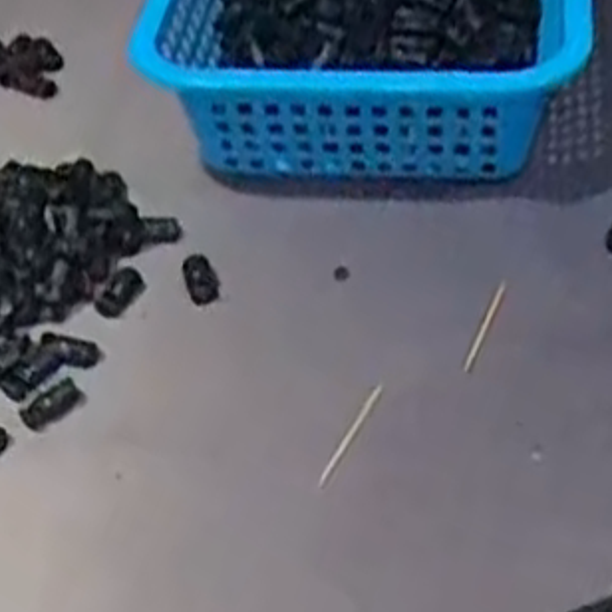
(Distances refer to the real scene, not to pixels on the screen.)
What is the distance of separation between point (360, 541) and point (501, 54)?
0.31 metres

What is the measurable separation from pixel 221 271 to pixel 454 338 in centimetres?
12.2

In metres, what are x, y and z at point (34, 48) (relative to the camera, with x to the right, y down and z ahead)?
(-0.162, -0.152, 0.787)

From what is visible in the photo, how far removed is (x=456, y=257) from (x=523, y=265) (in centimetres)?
3.2

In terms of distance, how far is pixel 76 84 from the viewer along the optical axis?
76.1 cm

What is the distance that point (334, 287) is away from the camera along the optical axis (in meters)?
0.61

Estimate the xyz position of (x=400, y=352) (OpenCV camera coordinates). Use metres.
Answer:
(0.042, 0.021, 0.573)

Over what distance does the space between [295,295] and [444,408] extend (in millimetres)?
105

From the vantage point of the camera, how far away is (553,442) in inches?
20.86

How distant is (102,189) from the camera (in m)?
0.66

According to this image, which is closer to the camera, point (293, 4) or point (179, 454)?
point (179, 454)

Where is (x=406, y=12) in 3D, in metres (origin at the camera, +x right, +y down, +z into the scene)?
(0.053, -0.154, 0.698)

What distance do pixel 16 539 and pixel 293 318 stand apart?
16.3 centimetres

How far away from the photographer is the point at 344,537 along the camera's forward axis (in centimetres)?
50.3

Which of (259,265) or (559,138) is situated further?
(559,138)

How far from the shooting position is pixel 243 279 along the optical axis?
62.0 centimetres

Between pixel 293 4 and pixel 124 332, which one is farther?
pixel 293 4

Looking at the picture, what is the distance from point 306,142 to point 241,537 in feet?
0.75

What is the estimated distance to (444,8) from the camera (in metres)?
0.70

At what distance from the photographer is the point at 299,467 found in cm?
53.1

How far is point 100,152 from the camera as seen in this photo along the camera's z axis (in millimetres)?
706

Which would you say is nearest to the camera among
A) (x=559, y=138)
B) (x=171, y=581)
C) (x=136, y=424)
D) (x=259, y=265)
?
(x=171, y=581)

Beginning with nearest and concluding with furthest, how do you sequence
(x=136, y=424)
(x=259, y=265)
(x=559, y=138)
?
(x=136, y=424)
(x=259, y=265)
(x=559, y=138)
